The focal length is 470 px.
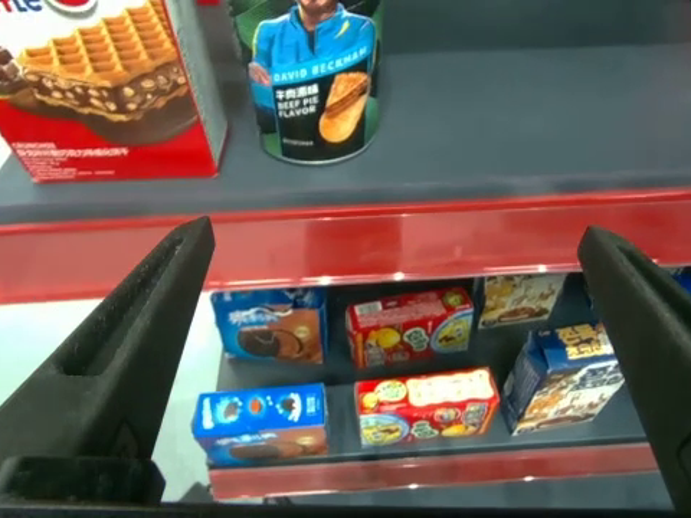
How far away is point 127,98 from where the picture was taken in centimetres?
21.0

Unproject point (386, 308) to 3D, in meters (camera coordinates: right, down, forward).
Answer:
(0.048, 0.058, 0.552)

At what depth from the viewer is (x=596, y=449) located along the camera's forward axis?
519 mm

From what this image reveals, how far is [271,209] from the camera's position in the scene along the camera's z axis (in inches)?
9.39

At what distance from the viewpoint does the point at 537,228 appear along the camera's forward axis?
0.233 metres

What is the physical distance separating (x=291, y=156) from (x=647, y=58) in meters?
0.247

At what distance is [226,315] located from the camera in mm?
562

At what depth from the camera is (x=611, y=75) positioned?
293mm

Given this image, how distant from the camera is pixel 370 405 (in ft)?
1.570

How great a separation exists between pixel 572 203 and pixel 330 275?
125 mm

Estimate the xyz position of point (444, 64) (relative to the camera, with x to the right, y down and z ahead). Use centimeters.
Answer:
(6.4, -12.7, 30.7)

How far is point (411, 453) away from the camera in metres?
0.521

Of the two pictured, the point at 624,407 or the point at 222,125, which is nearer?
the point at 222,125

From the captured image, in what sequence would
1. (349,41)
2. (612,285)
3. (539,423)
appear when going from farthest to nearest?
(539,423) → (349,41) → (612,285)

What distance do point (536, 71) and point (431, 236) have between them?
0.149 m

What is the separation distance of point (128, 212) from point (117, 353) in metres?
0.172

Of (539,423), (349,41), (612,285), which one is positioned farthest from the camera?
(539,423)

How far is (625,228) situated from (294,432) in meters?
0.361

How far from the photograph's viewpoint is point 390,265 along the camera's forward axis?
242mm

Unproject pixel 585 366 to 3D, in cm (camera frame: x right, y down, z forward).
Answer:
(22.4, 10.0, 43.4)

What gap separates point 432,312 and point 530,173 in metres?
0.327

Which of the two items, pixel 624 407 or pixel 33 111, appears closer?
pixel 33 111

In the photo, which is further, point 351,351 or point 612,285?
point 351,351
